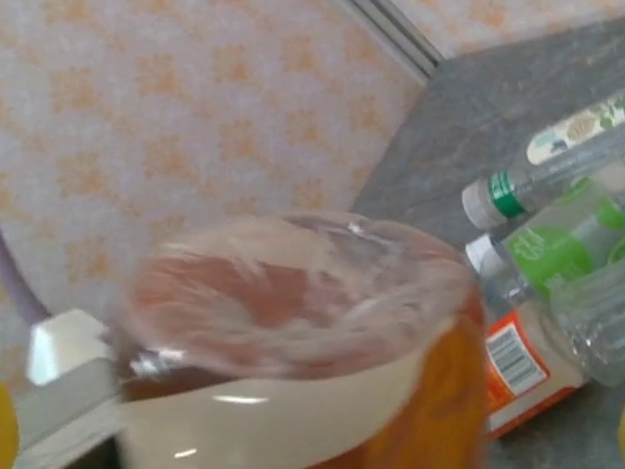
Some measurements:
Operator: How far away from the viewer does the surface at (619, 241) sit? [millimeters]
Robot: 382
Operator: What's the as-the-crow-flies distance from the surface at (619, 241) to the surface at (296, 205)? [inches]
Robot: 18.3
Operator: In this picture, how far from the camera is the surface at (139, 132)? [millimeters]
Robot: 694
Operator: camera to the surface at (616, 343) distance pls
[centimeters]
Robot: 33.6
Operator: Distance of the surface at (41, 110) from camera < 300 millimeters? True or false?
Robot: False.
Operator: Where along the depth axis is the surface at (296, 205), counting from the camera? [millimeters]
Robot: 793
